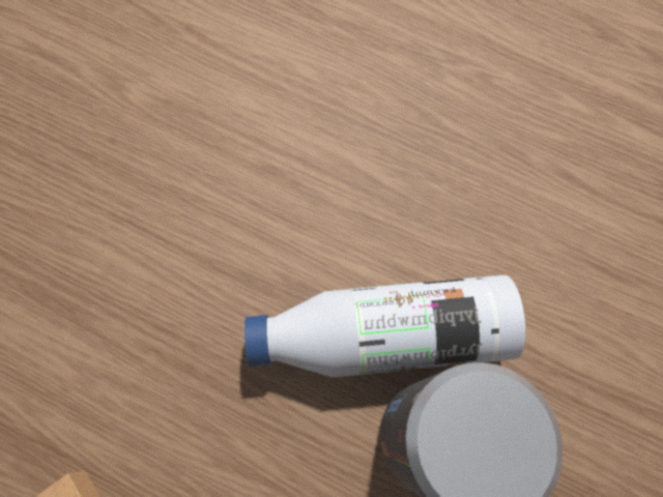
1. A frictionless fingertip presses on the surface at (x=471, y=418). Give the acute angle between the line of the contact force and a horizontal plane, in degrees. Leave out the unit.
90
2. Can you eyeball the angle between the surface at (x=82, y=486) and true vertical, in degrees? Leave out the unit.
0
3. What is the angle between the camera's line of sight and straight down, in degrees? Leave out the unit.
17
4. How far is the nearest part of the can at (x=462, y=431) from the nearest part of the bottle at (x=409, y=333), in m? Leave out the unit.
0.006
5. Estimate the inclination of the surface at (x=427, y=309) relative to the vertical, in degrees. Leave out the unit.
79
